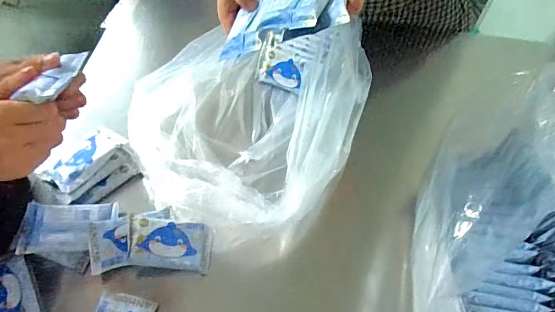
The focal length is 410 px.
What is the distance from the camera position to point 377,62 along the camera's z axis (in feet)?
3.804

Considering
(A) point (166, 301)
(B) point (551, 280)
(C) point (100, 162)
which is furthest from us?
(A) point (166, 301)

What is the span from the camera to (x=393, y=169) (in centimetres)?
139.5

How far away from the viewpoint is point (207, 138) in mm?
787

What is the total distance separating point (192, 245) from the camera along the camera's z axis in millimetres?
674

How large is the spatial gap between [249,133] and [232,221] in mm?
241

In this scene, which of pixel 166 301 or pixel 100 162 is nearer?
pixel 100 162

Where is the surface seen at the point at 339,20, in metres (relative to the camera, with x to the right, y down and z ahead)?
(0.073, -0.160, 0.481)

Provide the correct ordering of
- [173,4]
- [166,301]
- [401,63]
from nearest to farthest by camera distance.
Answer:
[166,301], [401,63], [173,4]

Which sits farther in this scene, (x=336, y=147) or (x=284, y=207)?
(x=336, y=147)

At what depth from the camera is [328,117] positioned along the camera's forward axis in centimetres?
76.1

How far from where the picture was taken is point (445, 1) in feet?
3.121

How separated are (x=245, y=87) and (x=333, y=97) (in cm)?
21.5

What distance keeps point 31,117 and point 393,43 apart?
2.951 feet

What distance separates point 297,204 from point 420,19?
0.595m

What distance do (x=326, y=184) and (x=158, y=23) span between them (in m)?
1.018

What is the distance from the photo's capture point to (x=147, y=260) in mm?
635

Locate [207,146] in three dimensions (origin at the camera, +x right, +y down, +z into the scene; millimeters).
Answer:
(-133, -18, 778)

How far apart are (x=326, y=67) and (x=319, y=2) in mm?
320

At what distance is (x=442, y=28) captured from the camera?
1.013 meters

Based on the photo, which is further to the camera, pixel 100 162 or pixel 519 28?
pixel 519 28

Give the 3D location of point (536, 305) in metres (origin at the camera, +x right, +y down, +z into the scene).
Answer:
(0.372, 0.216, 0.586)

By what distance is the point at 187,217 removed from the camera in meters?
0.728
